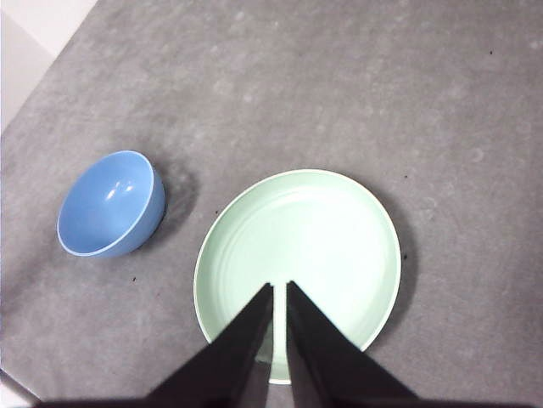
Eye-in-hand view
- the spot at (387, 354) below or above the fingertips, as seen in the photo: below
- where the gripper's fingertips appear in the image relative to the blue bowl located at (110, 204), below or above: below
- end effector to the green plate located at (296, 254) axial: 22.6 cm
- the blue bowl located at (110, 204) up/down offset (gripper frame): down by 11.0 cm
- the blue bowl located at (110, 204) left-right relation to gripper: left
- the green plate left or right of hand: right
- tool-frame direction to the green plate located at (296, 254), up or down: down
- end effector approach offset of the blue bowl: 36.0 cm
